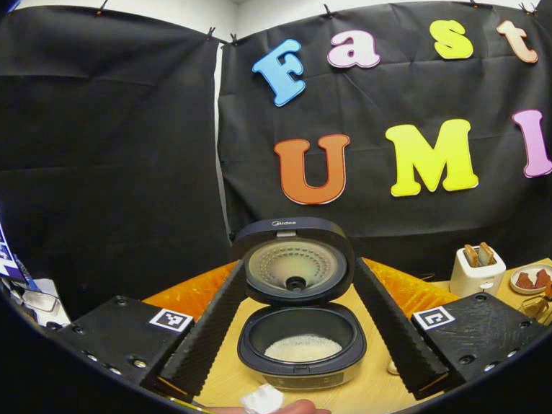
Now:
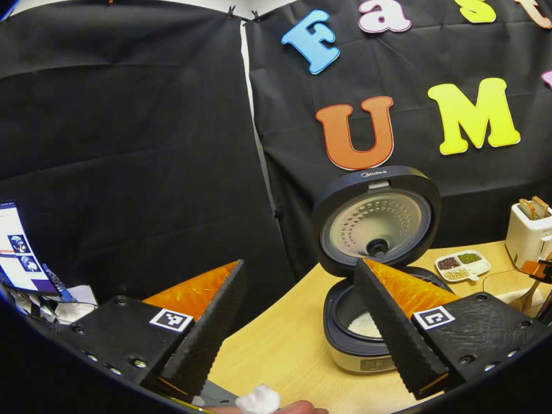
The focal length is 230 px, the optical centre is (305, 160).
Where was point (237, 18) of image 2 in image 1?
[215, 40]
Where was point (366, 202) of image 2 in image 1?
[278, 246]
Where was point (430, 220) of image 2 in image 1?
[346, 267]
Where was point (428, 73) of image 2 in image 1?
[389, 112]
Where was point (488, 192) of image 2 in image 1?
[437, 235]
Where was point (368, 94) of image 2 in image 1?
[326, 131]
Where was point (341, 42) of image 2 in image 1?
[308, 75]
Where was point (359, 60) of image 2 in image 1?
[323, 96]
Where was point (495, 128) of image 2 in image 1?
[452, 172]
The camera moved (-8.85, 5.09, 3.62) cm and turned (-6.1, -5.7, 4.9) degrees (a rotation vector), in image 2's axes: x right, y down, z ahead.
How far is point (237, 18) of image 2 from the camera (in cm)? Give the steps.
Same point in image 1: (215, 40)
Lens distortion: too large to triangulate
Depth ≈ 103.5 cm
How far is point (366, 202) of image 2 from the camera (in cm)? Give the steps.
Same point in image 1: (278, 246)
Lens distortion: too large to triangulate
Depth ≈ 32.9 cm
